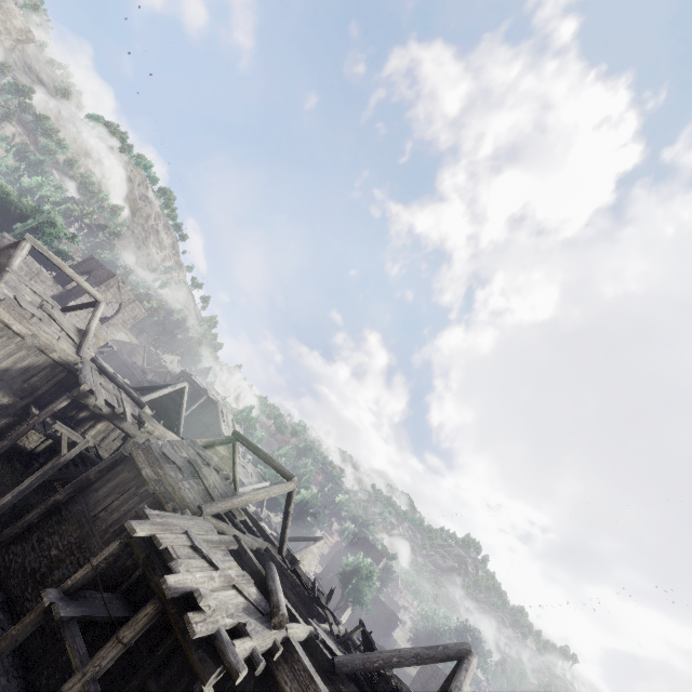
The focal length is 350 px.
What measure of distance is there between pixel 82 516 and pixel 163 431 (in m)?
11.8

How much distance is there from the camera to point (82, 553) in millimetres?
12062

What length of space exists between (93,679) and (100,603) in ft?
7.42

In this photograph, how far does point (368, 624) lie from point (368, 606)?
14971 millimetres

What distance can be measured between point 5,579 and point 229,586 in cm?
896

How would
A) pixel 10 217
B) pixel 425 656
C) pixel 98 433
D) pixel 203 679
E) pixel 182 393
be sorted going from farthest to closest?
pixel 10 217 → pixel 182 393 → pixel 98 433 → pixel 425 656 → pixel 203 679

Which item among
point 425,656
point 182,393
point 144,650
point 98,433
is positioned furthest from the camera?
point 182,393

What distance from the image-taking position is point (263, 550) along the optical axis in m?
17.4

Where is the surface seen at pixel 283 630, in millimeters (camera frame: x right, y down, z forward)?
(-1737, 7958, 9664)

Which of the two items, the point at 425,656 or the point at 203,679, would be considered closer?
the point at 203,679

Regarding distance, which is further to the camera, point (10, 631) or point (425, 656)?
point (425, 656)

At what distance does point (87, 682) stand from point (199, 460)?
26.6ft

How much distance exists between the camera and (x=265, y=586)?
12.6 metres

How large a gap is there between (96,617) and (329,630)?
8612 millimetres

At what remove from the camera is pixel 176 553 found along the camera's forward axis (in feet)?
30.5

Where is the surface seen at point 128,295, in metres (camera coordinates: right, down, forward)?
(-23.85, -5.50, 37.88)

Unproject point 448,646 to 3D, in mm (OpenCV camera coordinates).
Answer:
(3445, 10115, 11664)

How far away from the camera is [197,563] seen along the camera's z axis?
945 cm

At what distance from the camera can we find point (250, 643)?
8.30 m

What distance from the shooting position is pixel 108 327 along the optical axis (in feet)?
124

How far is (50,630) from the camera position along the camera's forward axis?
10.7 metres

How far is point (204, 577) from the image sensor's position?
9.05 metres

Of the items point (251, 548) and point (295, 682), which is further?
point (251, 548)
